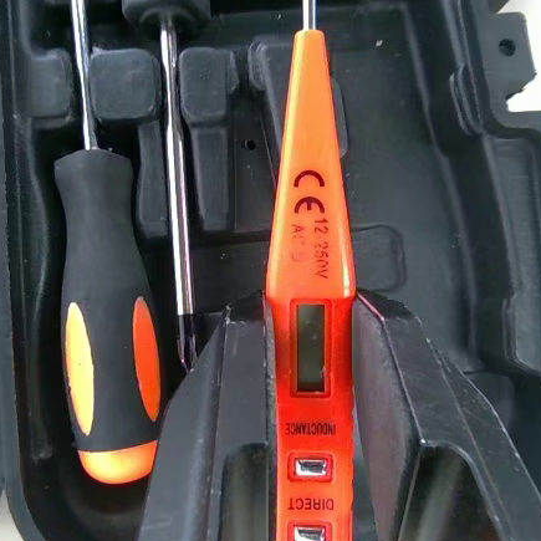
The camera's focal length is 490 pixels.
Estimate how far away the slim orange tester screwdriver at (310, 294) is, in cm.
9.2
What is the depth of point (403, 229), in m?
0.143
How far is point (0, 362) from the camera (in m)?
0.113
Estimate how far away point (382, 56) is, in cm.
14.8
